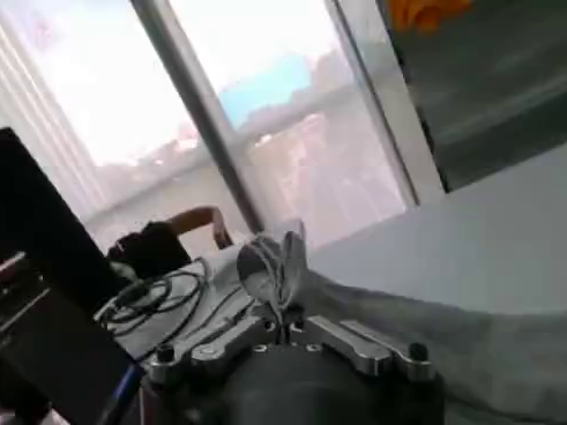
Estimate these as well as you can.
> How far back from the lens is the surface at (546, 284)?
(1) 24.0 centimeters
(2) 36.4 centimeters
(2)
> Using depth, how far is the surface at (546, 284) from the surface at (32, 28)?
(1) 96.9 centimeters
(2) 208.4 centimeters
(2)
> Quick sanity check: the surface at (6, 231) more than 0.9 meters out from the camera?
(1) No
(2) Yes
(1)
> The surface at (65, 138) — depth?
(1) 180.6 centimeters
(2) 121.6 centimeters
(1)
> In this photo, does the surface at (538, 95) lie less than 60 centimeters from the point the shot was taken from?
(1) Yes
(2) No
(2)
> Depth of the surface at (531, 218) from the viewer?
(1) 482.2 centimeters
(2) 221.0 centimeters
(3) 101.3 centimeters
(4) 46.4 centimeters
(4)
